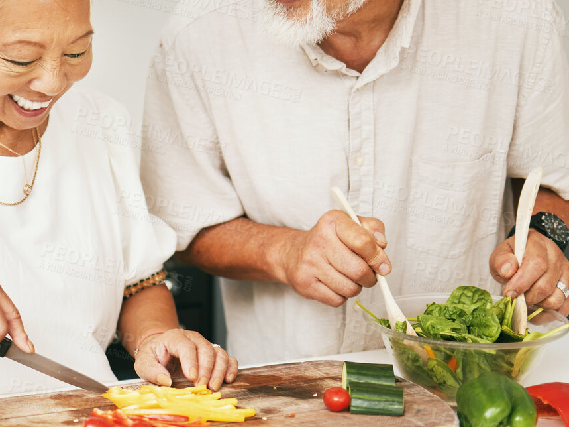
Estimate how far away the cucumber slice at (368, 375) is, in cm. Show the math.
Edges: (342, 377), (395, 377)
Real size ≈ 6.1 cm
Apparent size = 395 - 342 = 53 px
Focal length ≈ 940 px
Distance = focal length · real size / apparent size = 940 · 6.1 / 53 = 108.2 cm
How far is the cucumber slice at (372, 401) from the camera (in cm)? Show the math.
Edges: (350, 397), (403, 399)
Real size ≈ 5.8 cm
Apparent size = √((403 - 350)² + (399 - 397)²) = 53 px
Distance = focal length · real size / apparent size = 940 · 5.8 / 53 = 102.9 cm
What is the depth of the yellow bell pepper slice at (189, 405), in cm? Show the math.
Edges: (106, 398), (253, 409)
Real size ≈ 16.8 cm
Apparent size = √((253 - 106)² + (409 - 398)²) = 147 px
Distance = focal length · real size / apparent size = 940 · 16.8 / 147 = 107.4 cm
